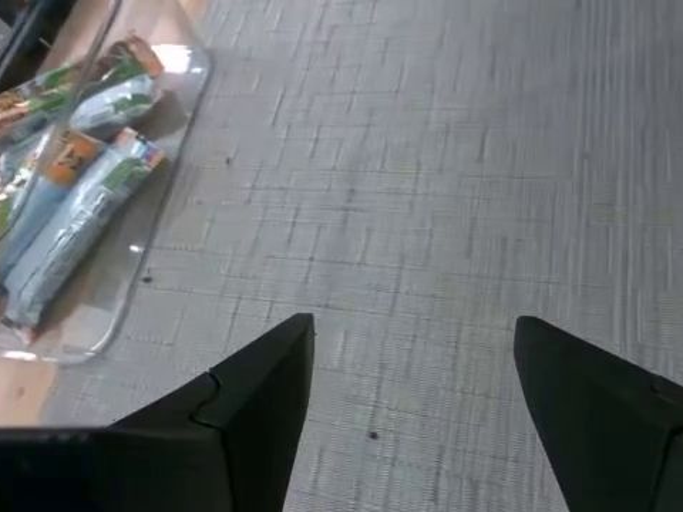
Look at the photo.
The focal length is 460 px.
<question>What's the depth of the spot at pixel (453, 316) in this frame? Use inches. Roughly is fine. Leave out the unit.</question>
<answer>8</answer>
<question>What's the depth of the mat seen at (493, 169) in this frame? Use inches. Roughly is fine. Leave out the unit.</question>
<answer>9</answer>
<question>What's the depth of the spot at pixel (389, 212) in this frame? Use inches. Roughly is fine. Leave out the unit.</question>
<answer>10</answer>
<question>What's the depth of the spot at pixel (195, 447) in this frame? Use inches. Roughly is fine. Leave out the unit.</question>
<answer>2</answer>
